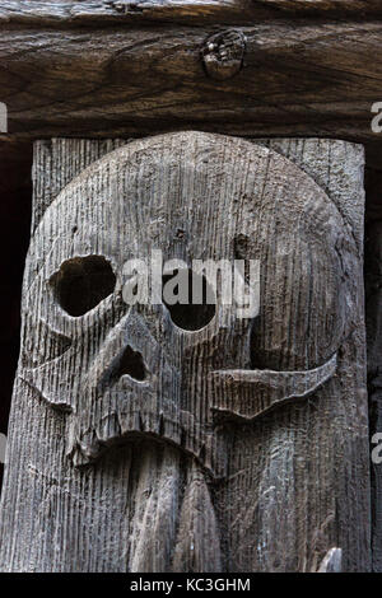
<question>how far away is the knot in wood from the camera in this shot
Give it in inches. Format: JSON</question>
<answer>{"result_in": 30.6}</answer>
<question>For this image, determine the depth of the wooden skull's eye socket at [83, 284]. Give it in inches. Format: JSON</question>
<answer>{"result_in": 30.4}</answer>
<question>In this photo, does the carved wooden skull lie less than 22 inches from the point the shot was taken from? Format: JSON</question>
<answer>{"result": false}</answer>
